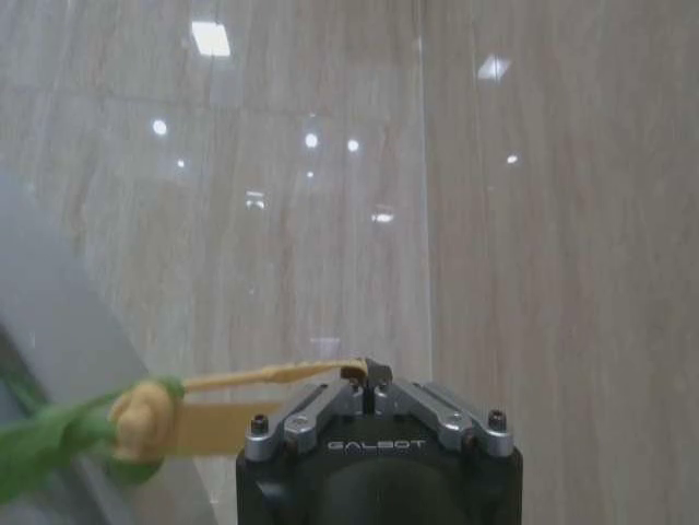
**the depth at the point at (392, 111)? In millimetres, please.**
It's 815 millimetres away.

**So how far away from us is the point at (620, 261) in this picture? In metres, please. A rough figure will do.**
Depth: 0.28 metres.

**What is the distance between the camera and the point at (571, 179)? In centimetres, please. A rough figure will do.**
Depth: 34 centimetres.

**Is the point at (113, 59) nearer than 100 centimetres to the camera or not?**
Yes

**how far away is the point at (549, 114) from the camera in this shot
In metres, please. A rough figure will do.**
0.38 metres.

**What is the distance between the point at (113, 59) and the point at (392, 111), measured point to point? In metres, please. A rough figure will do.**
Estimated: 0.62 metres.

